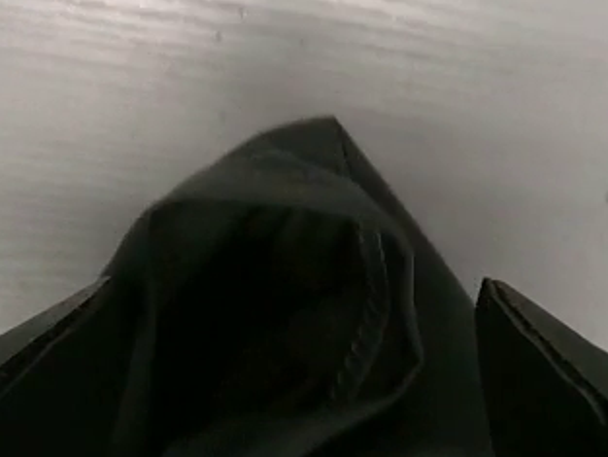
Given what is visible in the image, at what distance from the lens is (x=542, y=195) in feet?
0.600

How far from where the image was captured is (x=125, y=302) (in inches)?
5.69

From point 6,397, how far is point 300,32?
0.352 feet

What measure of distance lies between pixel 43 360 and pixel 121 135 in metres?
0.082

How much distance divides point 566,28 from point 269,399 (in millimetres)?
110

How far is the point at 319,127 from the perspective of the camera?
17.3 centimetres

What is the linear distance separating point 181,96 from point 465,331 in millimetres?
85

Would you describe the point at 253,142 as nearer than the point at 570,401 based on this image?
No

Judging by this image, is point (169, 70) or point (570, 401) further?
point (169, 70)

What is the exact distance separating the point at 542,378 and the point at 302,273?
7.4 cm

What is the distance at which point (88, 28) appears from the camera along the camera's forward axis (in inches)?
6.66

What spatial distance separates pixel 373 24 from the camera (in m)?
0.171

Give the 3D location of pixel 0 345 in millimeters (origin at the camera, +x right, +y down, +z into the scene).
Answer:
(-42, 16, 108)

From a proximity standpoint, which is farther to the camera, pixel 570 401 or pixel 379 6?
pixel 379 6

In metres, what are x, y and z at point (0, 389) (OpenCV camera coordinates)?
(-0.036, 0.019, 0.092)

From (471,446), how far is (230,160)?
0.087 m

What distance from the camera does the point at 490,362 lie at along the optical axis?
5.27 inches

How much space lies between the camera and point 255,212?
0.163 m

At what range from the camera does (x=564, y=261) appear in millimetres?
187

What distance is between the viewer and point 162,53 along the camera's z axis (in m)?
0.171

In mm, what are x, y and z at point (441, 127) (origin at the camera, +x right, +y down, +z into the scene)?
(33, -24, 178)
